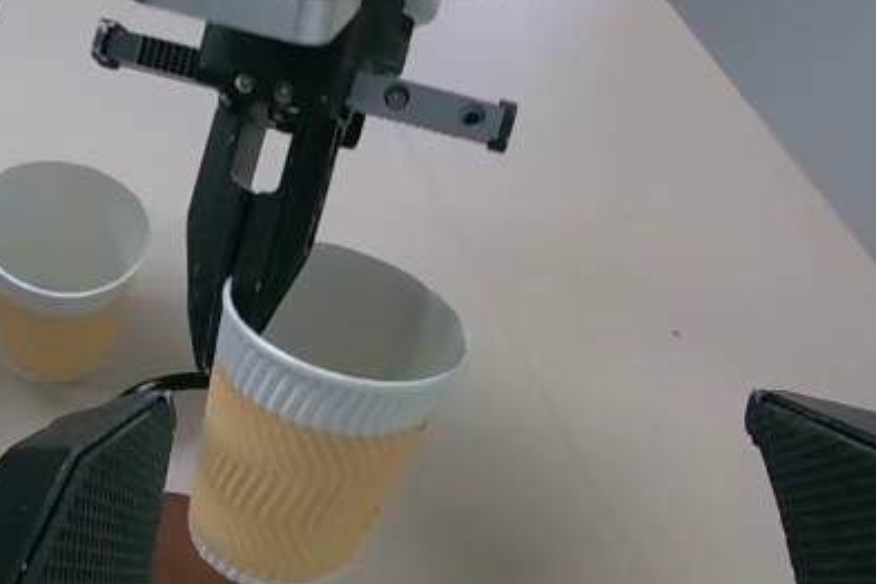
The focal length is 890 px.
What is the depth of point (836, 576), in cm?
8.6
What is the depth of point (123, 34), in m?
0.25
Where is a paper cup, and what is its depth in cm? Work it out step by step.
Location: (59, 230)
Endpoints: (51, 164), (84, 373)
Apparent size = √((84 − 51)² + (373 − 164)²) = 212 px
True size ≈ 9.6 cm
Distance = focal length × true size ÷ apparent size = 890 × 9.6 ÷ 212 = 40.3 cm
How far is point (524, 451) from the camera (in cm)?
47.6
